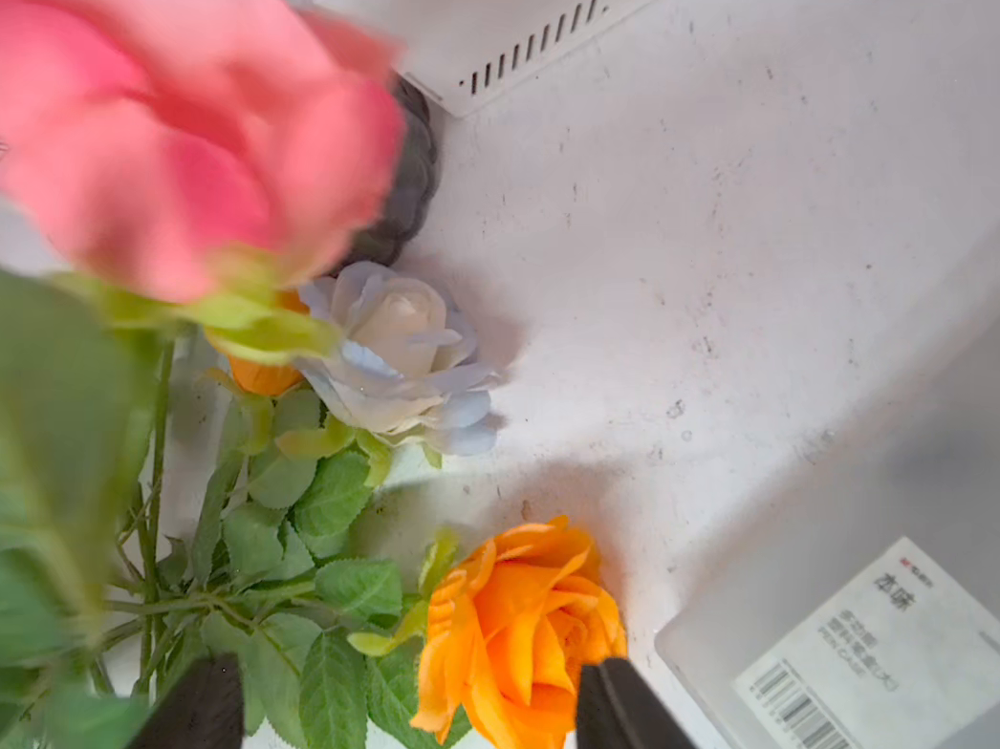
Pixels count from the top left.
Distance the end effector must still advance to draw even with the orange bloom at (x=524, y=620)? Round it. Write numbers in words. seven centimetres
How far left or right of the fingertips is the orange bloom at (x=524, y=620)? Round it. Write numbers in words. three centimetres right
